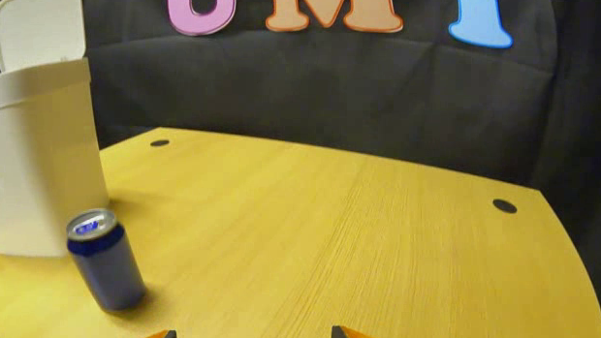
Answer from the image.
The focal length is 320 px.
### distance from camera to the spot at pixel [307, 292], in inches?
12.3 in

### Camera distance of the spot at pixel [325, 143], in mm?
884 mm

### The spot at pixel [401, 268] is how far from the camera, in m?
0.361 m

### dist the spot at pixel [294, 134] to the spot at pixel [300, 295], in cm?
65.0 cm

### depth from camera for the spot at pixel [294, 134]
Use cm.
90.2 cm

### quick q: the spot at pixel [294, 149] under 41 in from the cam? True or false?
true

